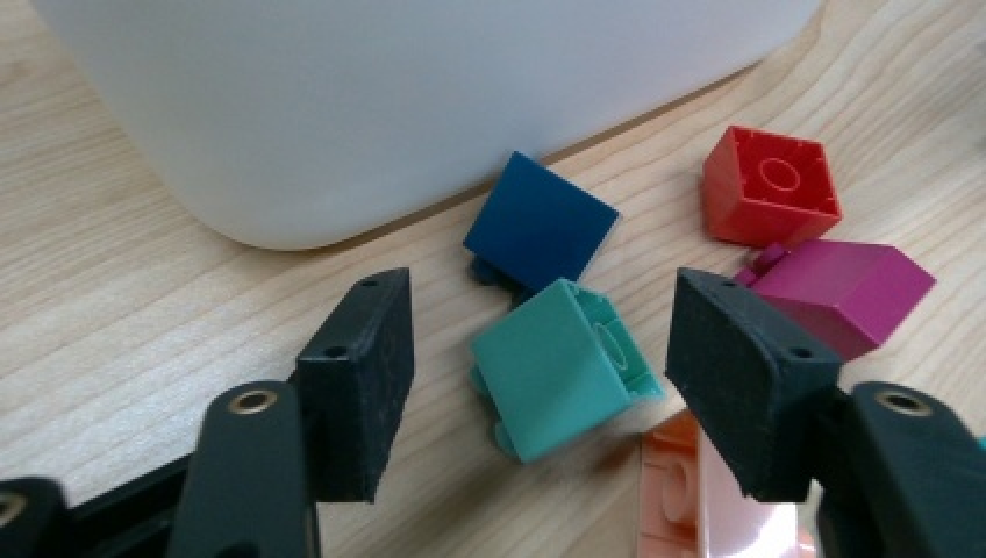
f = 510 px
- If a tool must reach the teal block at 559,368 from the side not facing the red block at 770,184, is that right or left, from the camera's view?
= left
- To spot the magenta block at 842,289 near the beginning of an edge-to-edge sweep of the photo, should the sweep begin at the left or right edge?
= right
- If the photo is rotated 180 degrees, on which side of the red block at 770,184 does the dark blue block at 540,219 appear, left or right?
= right
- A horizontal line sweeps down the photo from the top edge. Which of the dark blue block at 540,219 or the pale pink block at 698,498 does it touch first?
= the dark blue block
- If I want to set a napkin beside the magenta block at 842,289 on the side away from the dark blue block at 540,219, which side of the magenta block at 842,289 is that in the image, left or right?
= right
